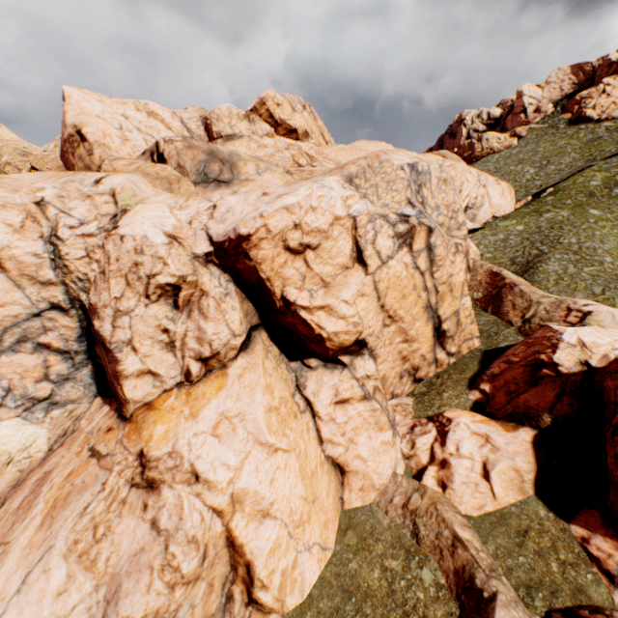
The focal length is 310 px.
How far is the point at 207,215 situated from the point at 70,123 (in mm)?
17108

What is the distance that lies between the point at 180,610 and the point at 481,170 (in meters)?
76.0

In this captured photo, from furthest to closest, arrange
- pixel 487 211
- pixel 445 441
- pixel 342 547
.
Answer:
pixel 487 211
pixel 445 441
pixel 342 547

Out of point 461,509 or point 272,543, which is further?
point 461,509

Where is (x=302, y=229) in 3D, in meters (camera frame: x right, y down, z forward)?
(-0.32, -4.11, 15.94)

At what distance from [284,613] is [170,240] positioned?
17.5 m

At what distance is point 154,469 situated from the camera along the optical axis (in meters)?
13.0

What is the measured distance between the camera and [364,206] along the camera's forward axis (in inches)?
704

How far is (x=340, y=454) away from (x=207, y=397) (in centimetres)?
759

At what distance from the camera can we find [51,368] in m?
19.1

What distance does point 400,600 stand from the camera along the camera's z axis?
1202cm

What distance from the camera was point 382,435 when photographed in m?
16.7

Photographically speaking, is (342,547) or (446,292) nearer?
(342,547)

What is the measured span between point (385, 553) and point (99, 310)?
18334mm

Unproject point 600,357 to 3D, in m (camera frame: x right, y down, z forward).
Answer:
(16.58, 2.78, 17.59)

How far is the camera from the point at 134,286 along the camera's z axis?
15.9m

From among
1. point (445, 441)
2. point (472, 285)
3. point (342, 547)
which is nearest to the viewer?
point (342, 547)

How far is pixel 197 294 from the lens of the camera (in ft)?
52.6

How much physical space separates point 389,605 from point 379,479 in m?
4.96

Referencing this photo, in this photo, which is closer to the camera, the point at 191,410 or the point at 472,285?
the point at 191,410

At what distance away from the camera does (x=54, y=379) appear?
752 inches

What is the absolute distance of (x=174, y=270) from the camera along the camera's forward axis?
1577 cm

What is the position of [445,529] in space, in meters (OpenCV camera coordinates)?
(5.98, 9.66, 13.53)
